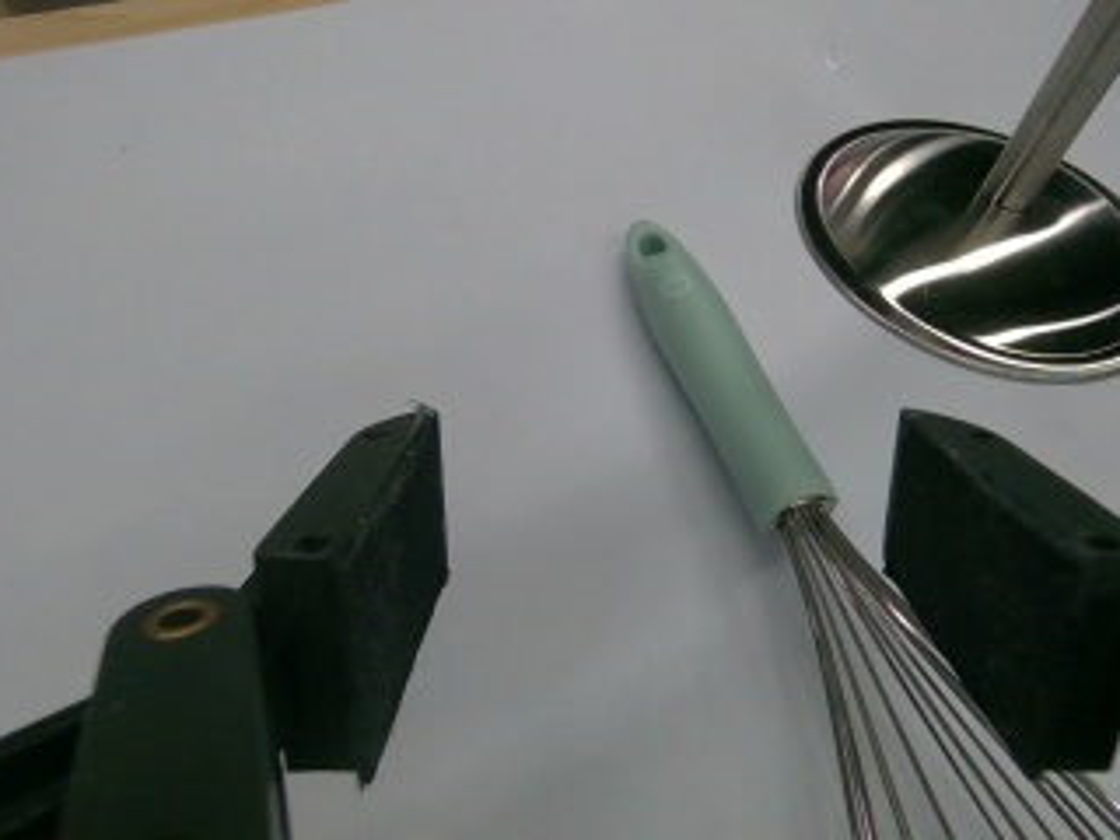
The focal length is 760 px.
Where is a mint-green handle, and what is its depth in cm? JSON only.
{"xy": [775, 470], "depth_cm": 19.7}
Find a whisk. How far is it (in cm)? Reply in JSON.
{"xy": [936, 782], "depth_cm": 18.0}
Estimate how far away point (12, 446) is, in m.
0.21
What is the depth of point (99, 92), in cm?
31.1
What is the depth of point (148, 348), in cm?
23.7
